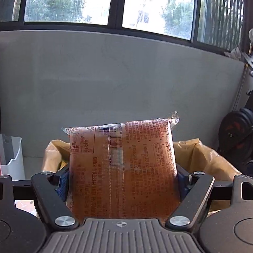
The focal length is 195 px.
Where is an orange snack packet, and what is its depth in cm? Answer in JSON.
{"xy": [123, 171], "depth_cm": 11.8}
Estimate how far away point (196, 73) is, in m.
1.567
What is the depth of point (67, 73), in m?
1.302
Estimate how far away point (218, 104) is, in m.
1.736
